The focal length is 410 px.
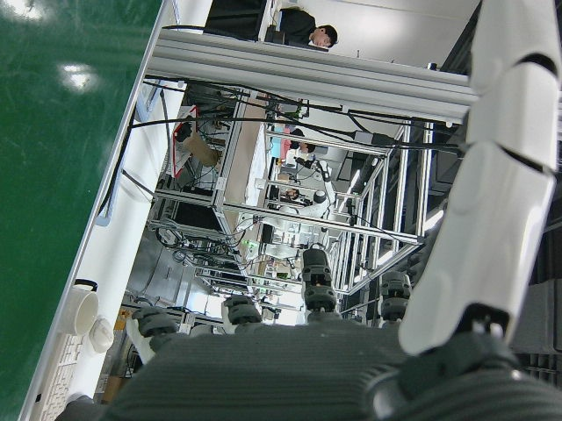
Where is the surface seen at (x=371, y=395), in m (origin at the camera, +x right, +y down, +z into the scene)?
(0.023, 0.046, 0.103)

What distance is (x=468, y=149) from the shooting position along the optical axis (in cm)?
12.8

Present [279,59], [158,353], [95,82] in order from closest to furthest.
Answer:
[158,353] → [95,82] → [279,59]

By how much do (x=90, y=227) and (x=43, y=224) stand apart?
0.07 m

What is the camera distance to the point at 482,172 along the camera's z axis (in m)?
0.12

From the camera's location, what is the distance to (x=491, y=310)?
0.356ft

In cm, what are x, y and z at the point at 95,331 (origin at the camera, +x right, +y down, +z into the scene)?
(-45.1, 28.6, 98.0)

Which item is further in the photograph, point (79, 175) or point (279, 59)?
point (279, 59)

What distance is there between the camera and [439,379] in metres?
0.10

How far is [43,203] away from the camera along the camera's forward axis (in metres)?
0.27

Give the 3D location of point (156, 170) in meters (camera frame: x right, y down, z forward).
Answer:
(-0.381, -0.131, 1.238)

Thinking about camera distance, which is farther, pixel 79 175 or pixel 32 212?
pixel 79 175

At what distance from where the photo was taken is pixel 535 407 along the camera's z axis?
0.288 ft

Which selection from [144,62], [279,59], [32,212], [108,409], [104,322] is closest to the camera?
[108,409]

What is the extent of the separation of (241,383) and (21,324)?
23.3 cm

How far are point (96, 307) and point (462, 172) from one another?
83.6cm

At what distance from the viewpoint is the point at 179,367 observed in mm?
116

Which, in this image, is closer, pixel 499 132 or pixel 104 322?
pixel 499 132

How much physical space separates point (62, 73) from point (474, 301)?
275mm

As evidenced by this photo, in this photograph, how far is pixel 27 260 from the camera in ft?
0.87

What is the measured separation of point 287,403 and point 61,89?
255mm

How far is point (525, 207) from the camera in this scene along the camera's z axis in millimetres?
111

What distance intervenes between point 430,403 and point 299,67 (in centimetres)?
52.5
